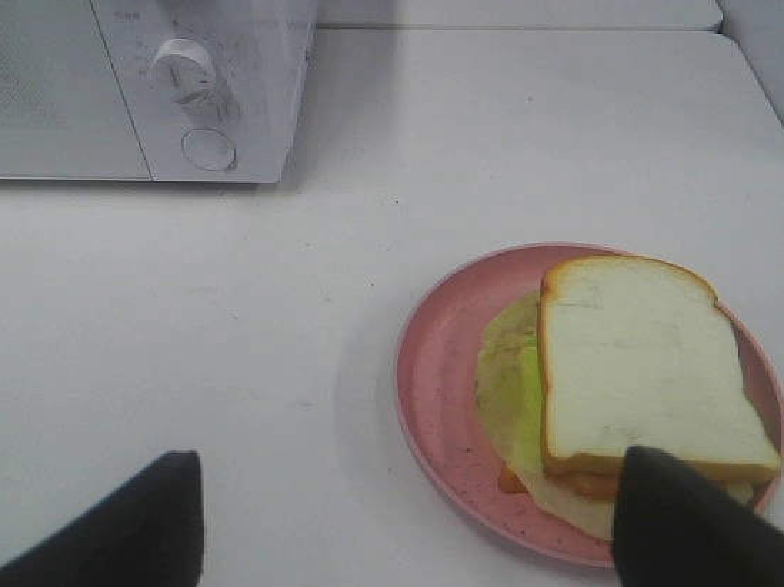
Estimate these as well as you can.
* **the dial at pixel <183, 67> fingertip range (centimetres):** 37.9
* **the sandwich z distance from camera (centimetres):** 37.5
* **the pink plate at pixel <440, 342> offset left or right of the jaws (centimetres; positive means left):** -2.5
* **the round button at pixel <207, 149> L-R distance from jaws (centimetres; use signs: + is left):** +13.0
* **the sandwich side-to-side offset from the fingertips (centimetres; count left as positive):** -11.4
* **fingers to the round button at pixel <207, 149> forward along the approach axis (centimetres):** 40.3
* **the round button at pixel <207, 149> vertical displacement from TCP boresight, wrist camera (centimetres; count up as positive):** +0.3
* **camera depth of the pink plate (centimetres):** 43.7
